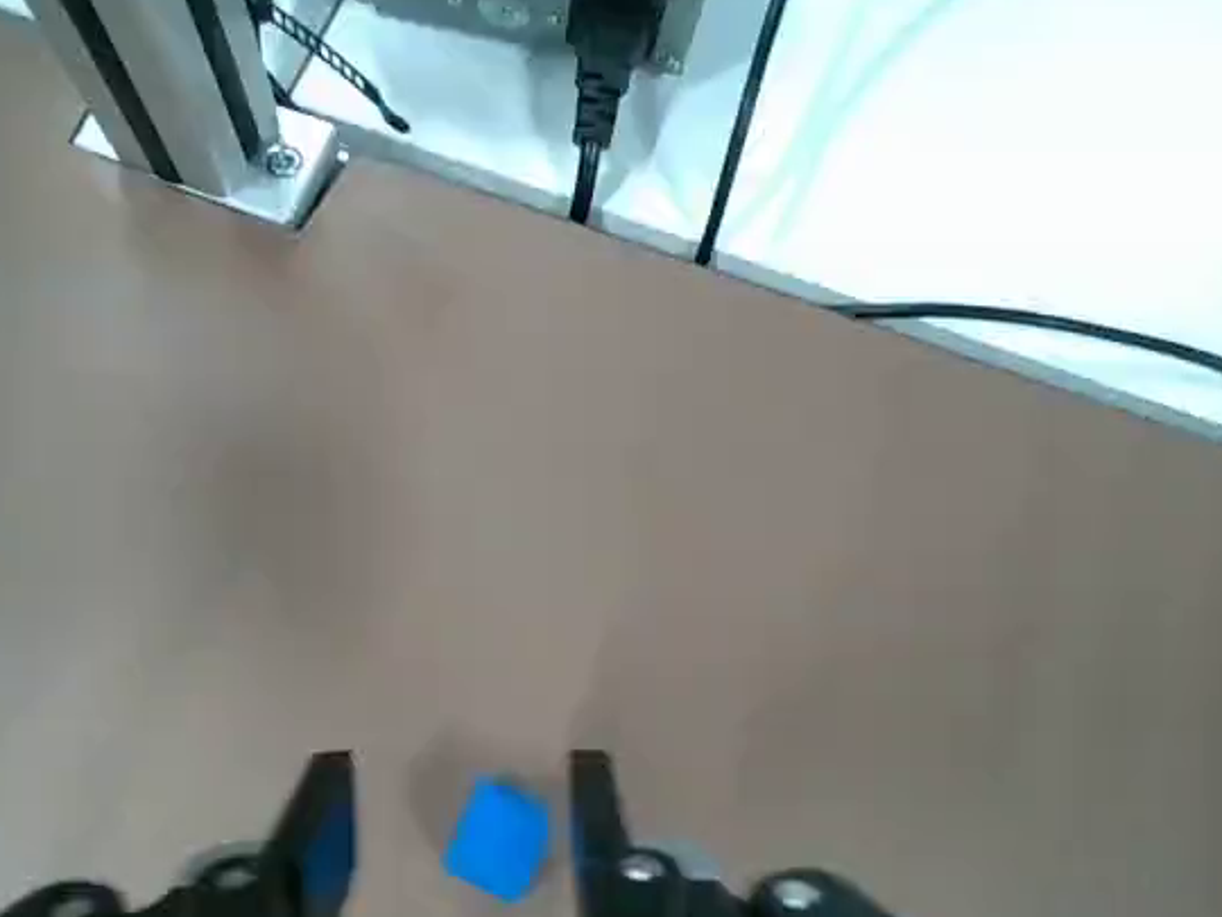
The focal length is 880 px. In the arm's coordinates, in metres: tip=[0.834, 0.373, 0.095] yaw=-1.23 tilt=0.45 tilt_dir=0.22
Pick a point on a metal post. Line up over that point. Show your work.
Metal post: at (170, 71)
Going straight down, the gripper lands at: (467, 786)
Gap right in the picture ≈ -0.077 m
Gap up in the picture ≈ 0.172 m
Picture right, in the arm's axes = (cos(yaw), sin(yaw)) = (cos(-1.23), sin(-1.23)) = (0.334, -0.942)
Picture up, in the arm's axes = (-sin(yaw), cos(yaw)) = (0.942, 0.334)
Move = gap right * picture right + gap up * picture up = -0.077 * (0.334, -0.942) + 0.172 * (0.942, 0.334) = (0.136, 0.130) m
Goal = tip + move = (0.834, 0.373) + (0.136, 0.130) = (0.970, 0.503) m
Distance to move = sqrt(0.136^2 + 0.130^2) = 0.188 m
Lined up before the move (within 0.02 m)? 0.188 >= 0.02, so no
